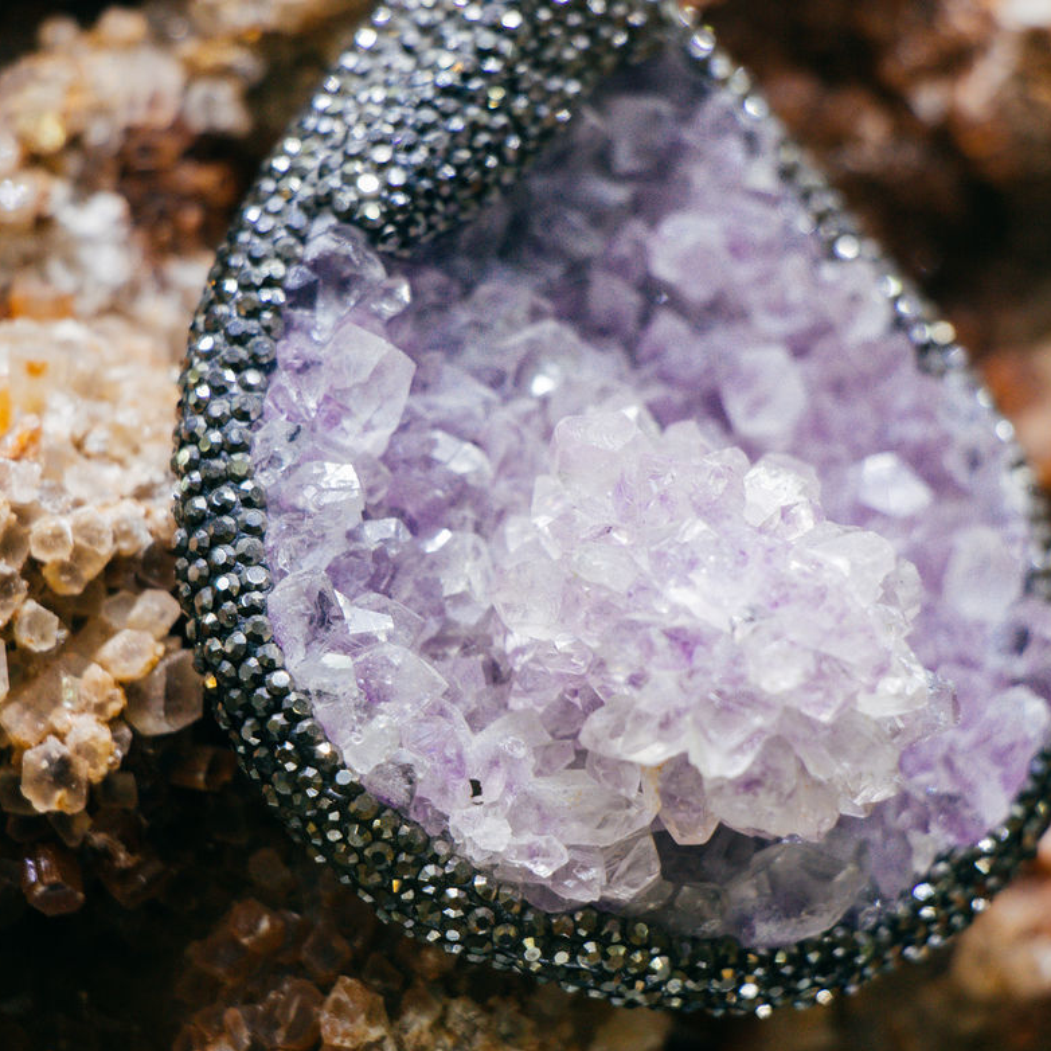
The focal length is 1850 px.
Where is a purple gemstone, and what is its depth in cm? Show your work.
Position in the image: (653, 539)
Edge pixels: (329, 222), (915, 876)
Span in pixels = sqrt((915 - 329)^2 + (876 - 222)^2) = 878 px
True span ≈ 3.3 cm
Depth = focal length * true span / span in pixels = 1850 * 3.3 / 878 = 7.0 cm
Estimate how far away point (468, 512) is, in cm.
7.1
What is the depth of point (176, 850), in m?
0.074
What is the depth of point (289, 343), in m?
0.068
